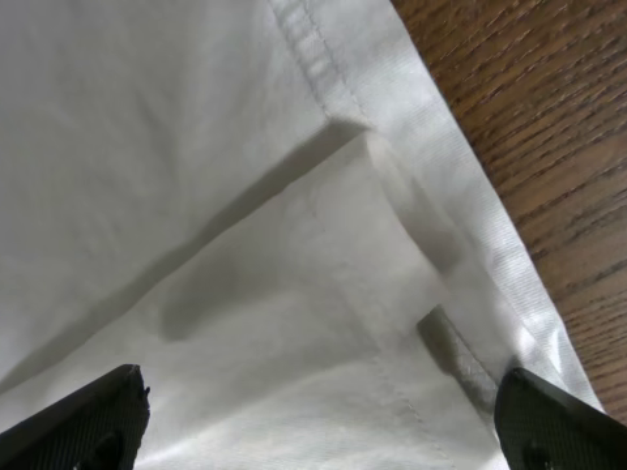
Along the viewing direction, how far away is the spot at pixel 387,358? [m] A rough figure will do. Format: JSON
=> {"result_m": 0.10}
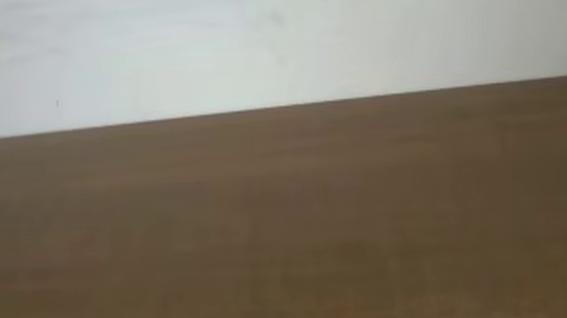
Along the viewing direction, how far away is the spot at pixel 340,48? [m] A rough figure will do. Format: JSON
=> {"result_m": 0.60}
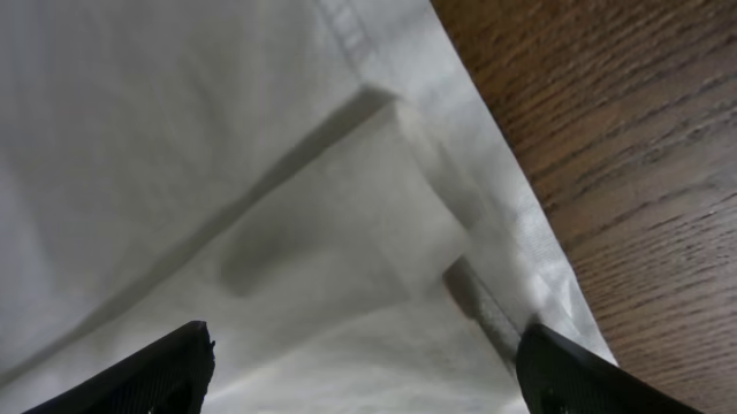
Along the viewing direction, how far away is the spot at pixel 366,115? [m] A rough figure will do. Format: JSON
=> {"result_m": 0.09}
